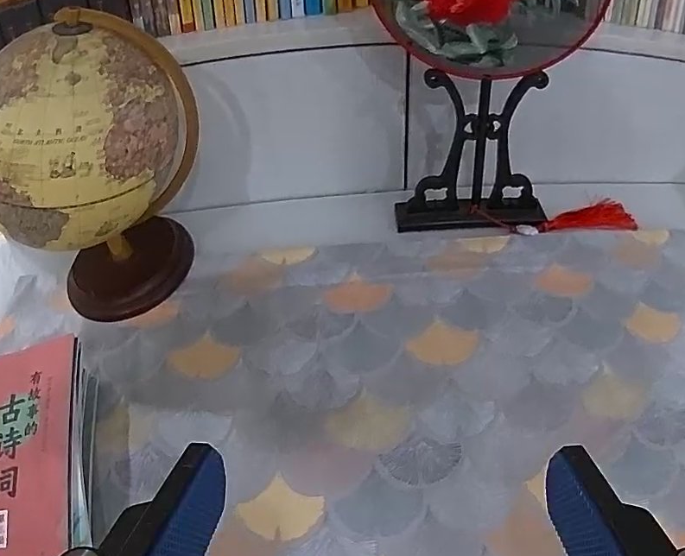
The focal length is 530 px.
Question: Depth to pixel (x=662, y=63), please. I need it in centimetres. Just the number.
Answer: 47.0

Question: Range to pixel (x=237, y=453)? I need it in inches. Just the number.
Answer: 14.0

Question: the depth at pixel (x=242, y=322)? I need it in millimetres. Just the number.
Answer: 449

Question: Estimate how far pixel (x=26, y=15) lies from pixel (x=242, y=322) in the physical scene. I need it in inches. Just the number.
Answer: 15.0

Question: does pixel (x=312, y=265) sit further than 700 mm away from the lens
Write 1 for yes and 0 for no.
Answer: 0

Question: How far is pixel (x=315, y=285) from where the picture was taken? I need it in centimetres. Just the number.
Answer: 47.7

